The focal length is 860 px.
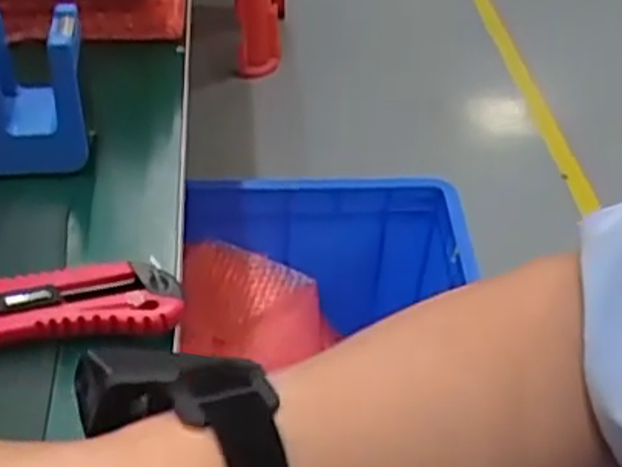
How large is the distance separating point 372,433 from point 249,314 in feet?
2.546

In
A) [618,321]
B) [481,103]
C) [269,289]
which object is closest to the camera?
[618,321]

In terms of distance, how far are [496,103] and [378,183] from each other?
1.746m

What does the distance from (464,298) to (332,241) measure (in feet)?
2.601

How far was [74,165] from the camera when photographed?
45.9 cm

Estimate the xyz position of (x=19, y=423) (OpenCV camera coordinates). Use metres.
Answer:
(-0.129, 0.084, 0.367)

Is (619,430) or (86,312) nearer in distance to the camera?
(619,430)

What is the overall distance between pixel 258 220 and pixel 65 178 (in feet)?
2.125

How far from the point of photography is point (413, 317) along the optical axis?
0.339 metres

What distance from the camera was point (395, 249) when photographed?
1.151 meters

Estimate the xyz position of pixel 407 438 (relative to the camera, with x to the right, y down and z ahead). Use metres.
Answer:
(0.035, 0.074, 0.313)

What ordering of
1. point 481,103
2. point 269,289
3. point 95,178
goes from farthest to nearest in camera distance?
point 481,103 > point 269,289 > point 95,178

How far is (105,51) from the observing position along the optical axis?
566 millimetres

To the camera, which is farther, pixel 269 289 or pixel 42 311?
pixel 269 289

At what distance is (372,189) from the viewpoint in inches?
43.17

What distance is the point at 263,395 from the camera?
0.921 ft

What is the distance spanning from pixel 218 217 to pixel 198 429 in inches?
33.40

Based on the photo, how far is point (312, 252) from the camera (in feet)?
3.759

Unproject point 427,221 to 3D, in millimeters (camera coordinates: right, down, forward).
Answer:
(149, -14, 1138)

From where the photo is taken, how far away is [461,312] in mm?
340

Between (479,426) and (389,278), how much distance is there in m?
0.861

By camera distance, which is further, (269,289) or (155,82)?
(269,289)

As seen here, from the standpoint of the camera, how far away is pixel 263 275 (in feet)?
3.585
